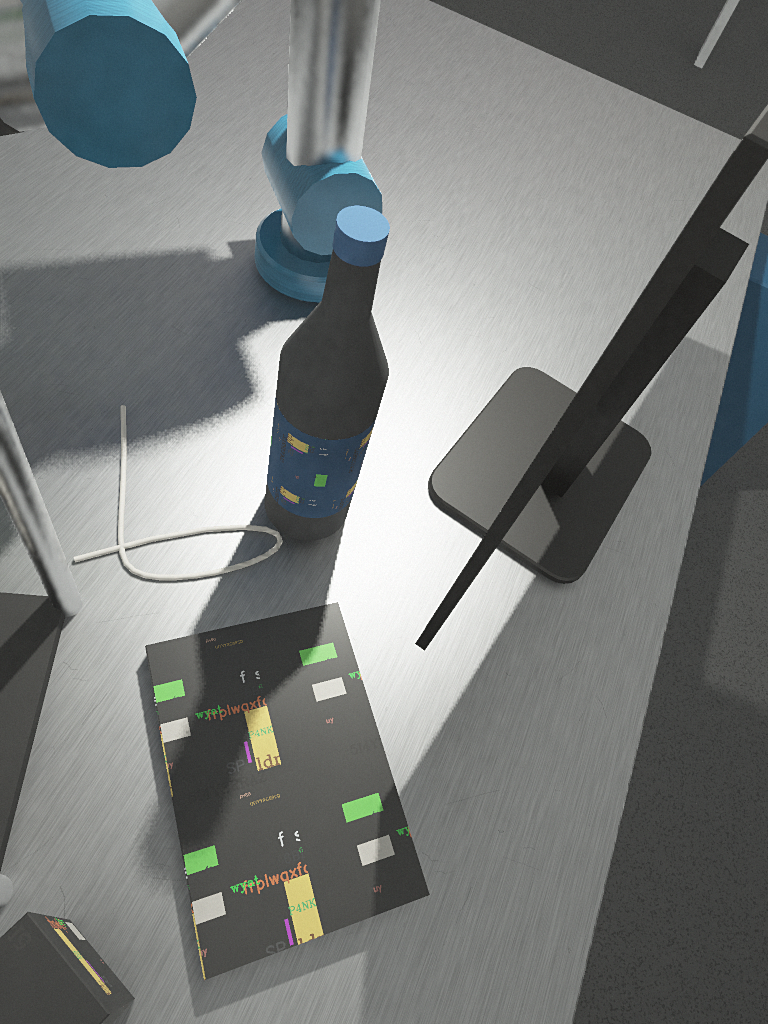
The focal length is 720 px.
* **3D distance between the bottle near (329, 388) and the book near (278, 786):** 279 mm
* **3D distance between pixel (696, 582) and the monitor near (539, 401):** 1023 mm
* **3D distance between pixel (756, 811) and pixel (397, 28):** 1497 mm
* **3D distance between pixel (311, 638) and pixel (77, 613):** 183 mm
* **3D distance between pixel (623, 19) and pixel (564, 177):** 2648 mm
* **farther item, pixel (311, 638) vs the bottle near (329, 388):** pixel (311, 638)
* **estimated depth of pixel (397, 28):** 1126 mm
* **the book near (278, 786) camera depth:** 508 mm
